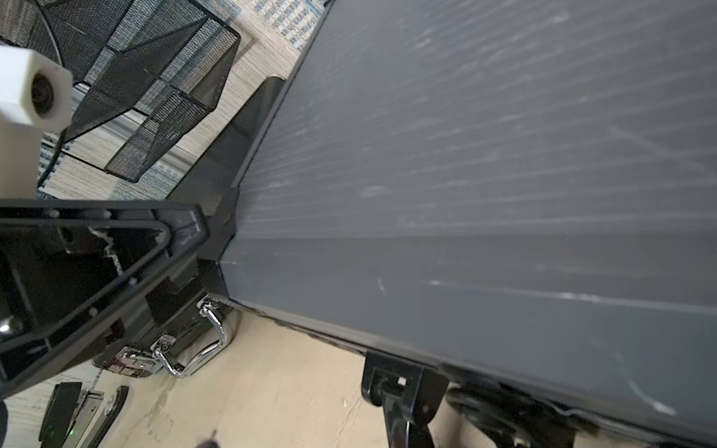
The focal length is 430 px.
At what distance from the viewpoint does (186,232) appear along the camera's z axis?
0.649 ft

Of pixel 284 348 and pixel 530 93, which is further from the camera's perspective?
pixel 284 348

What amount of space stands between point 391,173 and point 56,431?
622 mm

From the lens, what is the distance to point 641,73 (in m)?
0.08

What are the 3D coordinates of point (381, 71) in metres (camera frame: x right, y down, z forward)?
(0.011, -0.057, 0.173)

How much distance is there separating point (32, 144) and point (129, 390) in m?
0.46

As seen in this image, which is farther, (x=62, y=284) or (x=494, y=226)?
(x=62, y=284)

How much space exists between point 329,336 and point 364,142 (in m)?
0.06

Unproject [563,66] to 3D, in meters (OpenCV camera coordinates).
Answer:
(0.048, -0.034, 0.093)

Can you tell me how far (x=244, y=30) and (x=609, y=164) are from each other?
0.64 meters

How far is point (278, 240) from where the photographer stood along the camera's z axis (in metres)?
0.17

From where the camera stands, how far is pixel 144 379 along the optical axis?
577 mm

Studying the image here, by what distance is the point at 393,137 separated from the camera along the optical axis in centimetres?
14.0

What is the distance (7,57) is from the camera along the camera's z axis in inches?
8.84

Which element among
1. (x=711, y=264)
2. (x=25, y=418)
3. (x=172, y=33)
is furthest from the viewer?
(x=25, y=418)

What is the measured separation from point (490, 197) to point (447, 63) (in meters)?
0.06

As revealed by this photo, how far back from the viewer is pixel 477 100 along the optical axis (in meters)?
0.11

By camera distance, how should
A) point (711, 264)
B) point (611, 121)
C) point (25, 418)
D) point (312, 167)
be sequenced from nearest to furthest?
point (711, 264) < point (611, 121) < point (312, 167) < point (25, 418)

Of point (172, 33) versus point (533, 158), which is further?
point (172, 33)

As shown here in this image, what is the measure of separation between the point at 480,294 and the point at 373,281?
0.03 m

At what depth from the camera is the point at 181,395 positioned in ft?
1.52

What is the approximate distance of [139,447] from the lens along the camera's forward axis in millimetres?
486

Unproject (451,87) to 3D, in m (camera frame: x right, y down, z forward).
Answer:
(0.029, -0.039, 0.127)
